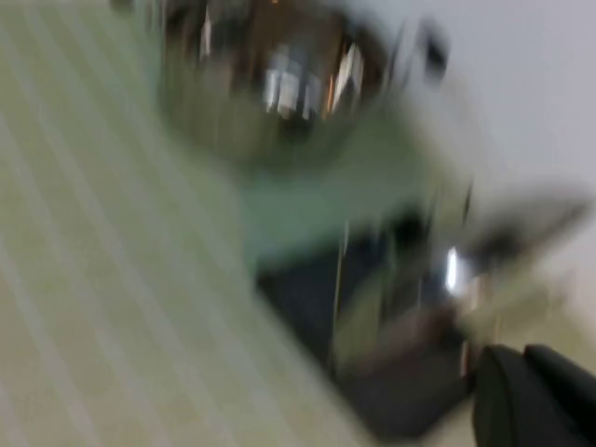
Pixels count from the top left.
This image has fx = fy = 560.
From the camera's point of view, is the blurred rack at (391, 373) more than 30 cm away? yes
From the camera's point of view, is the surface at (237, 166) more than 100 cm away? no
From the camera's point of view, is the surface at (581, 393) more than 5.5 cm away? yes
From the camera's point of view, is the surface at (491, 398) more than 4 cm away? yes
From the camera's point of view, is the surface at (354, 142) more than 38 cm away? yes
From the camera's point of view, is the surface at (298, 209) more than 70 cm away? no
